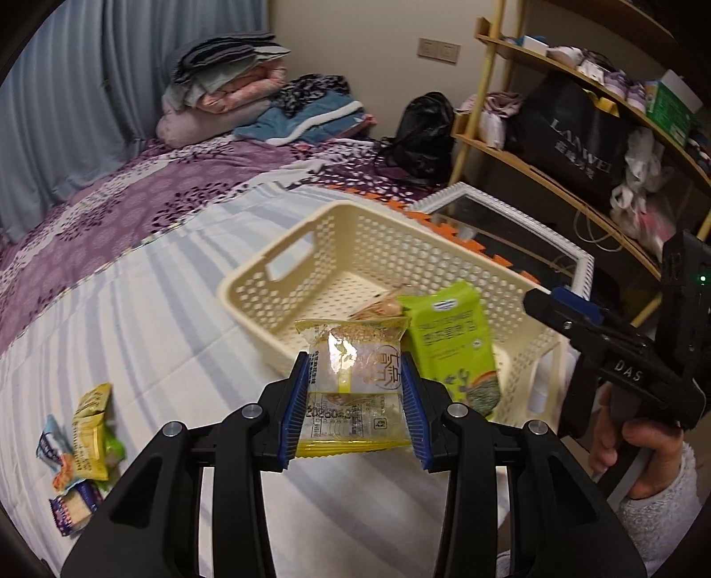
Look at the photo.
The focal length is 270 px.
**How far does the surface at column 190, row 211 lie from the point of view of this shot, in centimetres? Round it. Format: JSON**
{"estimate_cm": 63}

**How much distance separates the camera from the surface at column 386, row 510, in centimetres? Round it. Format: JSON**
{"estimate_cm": 18}

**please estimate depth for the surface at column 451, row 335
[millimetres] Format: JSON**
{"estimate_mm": 228}

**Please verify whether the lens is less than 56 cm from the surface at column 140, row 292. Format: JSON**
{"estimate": true}

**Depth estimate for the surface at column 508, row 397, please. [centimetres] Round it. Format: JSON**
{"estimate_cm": 23}

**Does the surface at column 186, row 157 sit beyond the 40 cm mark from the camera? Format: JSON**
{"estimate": true}

